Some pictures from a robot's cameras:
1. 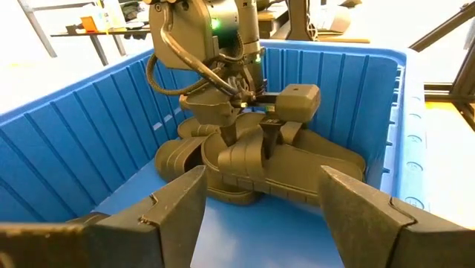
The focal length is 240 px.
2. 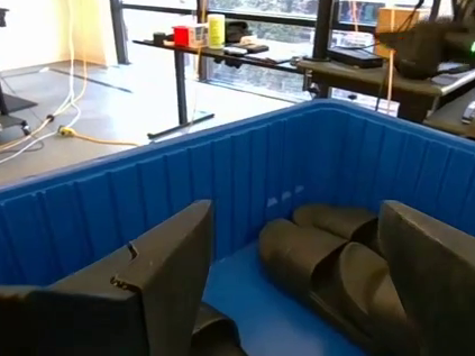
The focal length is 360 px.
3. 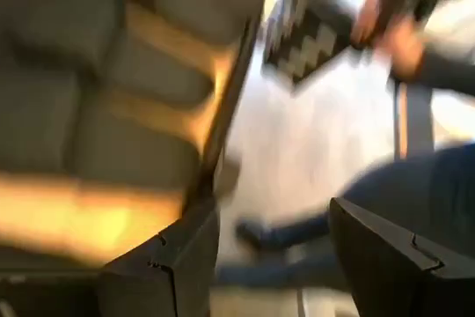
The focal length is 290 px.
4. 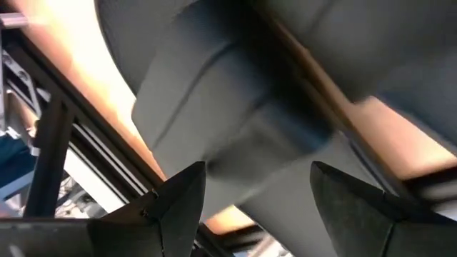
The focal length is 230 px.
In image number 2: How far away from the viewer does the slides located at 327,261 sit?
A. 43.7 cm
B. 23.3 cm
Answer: A.
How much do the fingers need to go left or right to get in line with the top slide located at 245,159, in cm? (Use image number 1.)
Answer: left by 0.4 cm
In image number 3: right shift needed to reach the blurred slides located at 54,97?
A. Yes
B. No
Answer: B.
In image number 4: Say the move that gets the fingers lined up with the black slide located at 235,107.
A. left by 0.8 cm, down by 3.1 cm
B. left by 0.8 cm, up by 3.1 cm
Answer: B.
